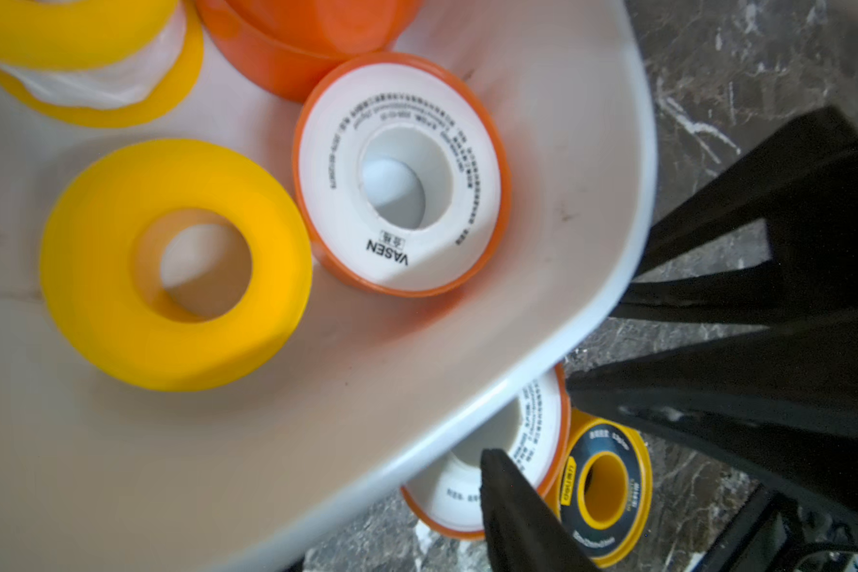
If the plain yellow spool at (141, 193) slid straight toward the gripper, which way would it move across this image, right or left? right
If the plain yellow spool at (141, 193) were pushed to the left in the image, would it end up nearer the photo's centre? no
